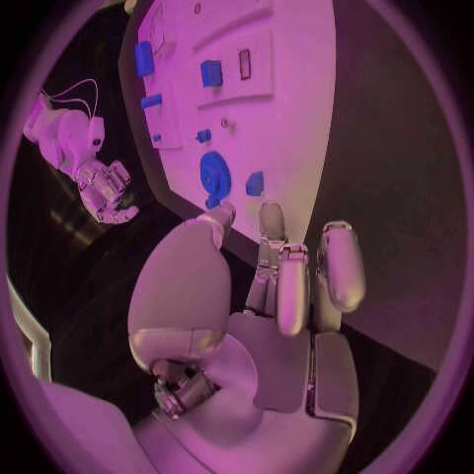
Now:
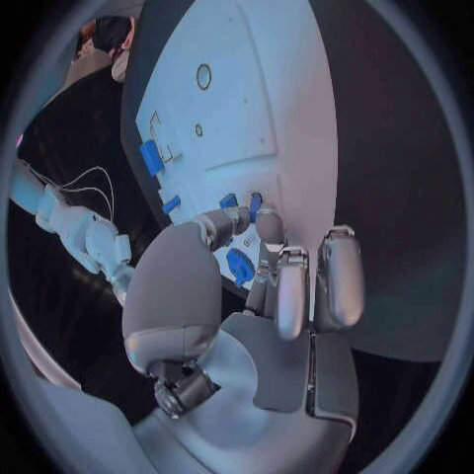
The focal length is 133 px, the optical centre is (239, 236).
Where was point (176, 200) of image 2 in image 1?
[158, 98]
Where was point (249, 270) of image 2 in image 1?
[222, 176]
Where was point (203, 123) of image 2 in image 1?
[204, 3]
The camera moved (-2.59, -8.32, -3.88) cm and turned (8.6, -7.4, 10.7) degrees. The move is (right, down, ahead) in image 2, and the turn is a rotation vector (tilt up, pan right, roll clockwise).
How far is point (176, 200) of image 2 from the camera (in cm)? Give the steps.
Same point in image 1: (158, 98)
Lens distortion: too large to triangulate
Depth ≈ 24.3 cm
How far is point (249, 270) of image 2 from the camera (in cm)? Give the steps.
Same point in image 1: (222, 176)
Lens distortion: too large to triangulate
Depth ≈ 22.9 cm
